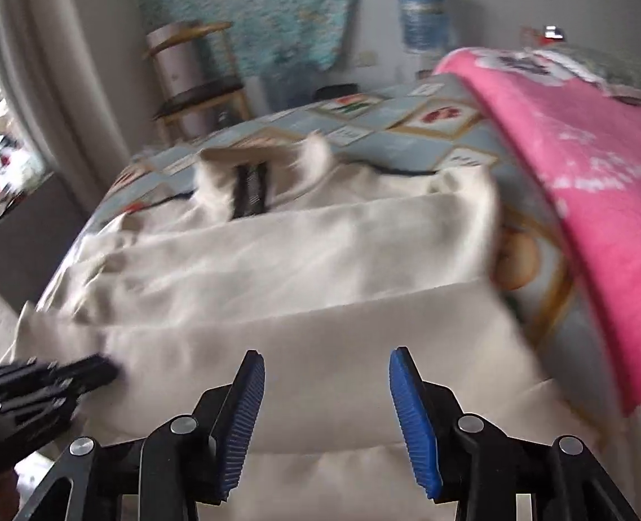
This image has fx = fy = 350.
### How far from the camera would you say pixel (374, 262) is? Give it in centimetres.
25.3 centimetres

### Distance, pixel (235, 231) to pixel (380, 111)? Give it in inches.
15.6 inches

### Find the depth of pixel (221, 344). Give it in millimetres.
204 millimetres

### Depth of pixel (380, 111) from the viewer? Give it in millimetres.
574 millimetres

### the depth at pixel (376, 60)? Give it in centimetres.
181.4 centimetres

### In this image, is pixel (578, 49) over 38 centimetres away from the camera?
yep

